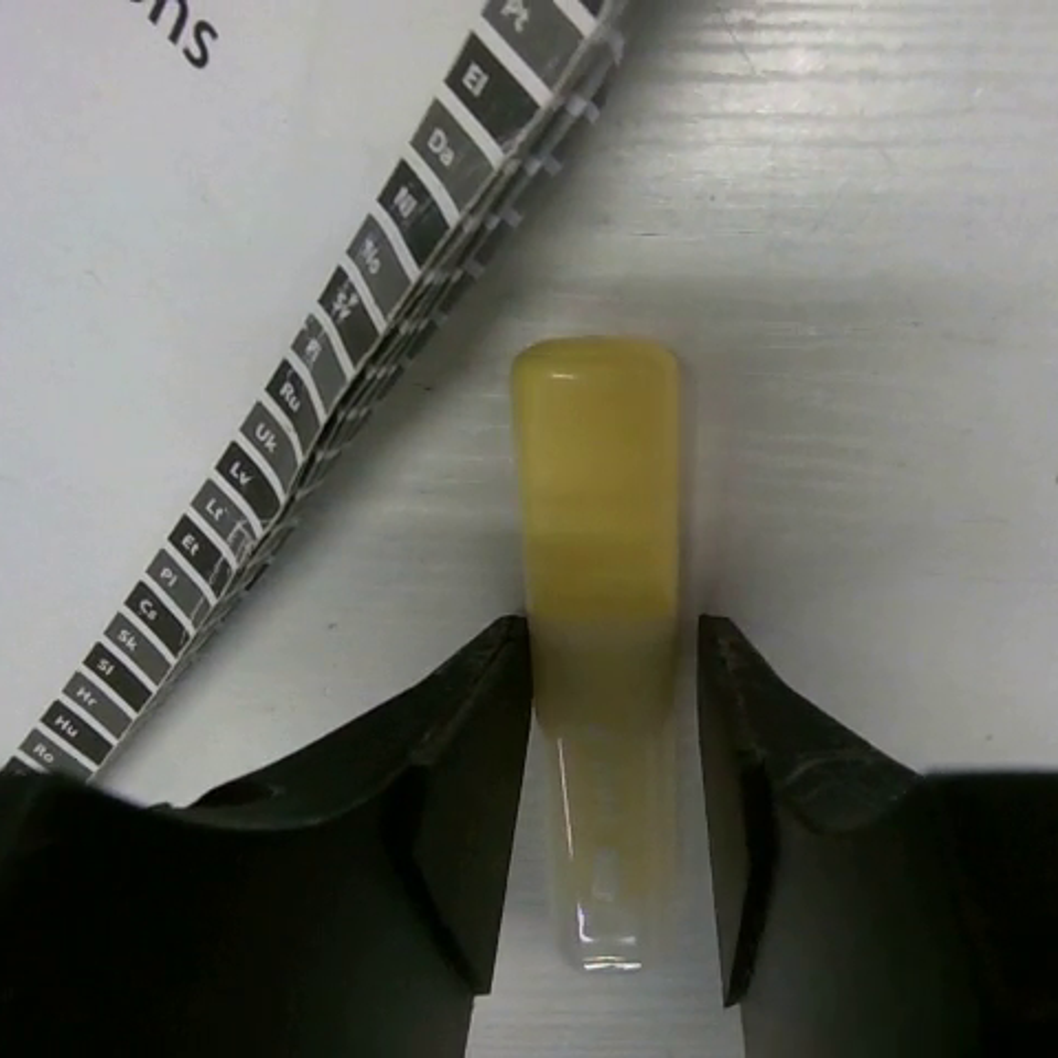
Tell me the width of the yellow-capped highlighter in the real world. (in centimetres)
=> 2.2 cm
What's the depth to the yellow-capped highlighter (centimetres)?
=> 12.1 cm
